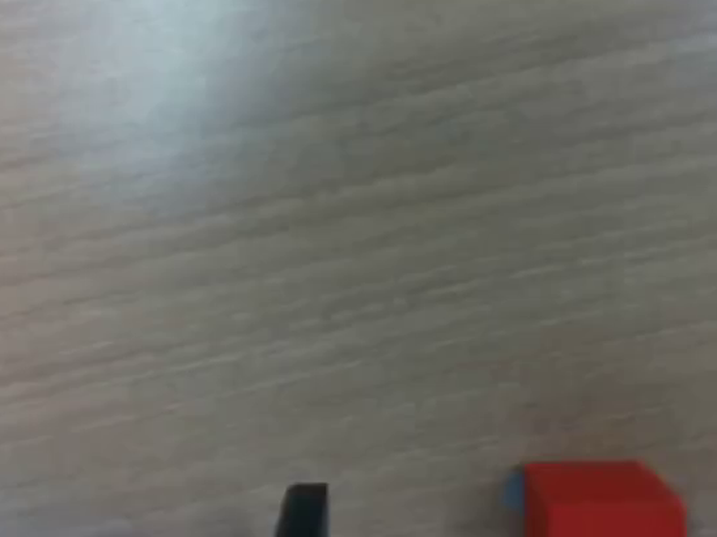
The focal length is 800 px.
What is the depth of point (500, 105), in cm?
17.3
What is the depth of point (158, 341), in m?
0.175
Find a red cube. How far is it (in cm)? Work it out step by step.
Position in the image: (612, 498)
Opposite edges: (525, 499), (678, 499)
Size in the image = 678 - 525 = 153 px
Physical size ≈ 3.1 cm
Depth = focal length × physical size / size in the image = 800 × 3.1 / 153 = 16.2 cm
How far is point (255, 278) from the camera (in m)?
0.174
